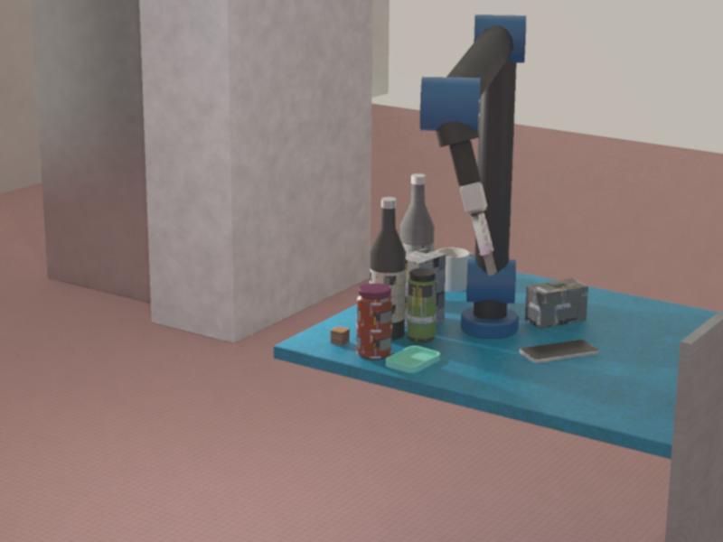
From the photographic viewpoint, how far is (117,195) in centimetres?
537.0

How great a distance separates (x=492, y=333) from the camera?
10.768 ft

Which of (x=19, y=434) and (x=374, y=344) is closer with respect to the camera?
(x=374, y=344)

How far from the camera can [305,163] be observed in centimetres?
521.2

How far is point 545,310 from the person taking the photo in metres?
3.339

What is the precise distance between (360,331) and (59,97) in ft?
8.474

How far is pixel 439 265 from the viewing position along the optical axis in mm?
3331

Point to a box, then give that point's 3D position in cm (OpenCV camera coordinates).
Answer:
(556, 303), at (42.2, 7.0, 334.8)

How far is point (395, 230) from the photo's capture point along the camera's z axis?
3.230 meters

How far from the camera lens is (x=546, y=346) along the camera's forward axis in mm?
3227

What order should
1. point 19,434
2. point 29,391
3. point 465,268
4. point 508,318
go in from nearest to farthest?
point 508,318
point 465,268
point 19,434
point 29,391

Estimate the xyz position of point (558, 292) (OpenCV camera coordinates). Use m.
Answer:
(0.425, 0.046, 3.342)

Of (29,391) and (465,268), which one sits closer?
(465,268)

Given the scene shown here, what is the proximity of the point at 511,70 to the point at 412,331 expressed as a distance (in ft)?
1.906

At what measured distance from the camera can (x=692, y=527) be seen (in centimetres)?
289.2

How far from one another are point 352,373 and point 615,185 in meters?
4.059

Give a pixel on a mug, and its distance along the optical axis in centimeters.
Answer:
(455, 268), 356.5 centimeters

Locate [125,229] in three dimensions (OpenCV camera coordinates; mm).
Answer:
(-825, -144, 5391)

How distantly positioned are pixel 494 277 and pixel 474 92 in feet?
2.136
